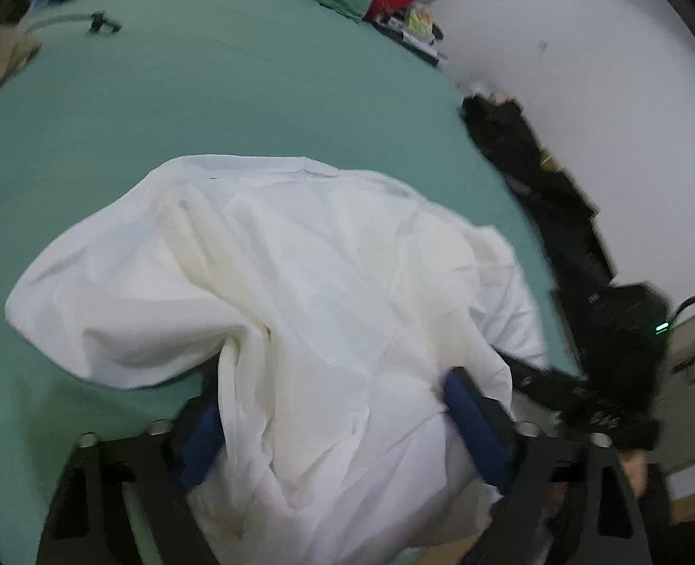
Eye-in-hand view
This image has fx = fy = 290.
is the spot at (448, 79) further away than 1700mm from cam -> No.
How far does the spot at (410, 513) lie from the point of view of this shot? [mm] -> 83mm.
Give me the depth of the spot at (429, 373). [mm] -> 113mm.
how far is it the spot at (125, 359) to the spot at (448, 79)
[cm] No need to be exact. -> 143cm.
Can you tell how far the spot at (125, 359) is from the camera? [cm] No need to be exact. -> 7cm.
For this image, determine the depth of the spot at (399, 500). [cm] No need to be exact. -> 8cm.
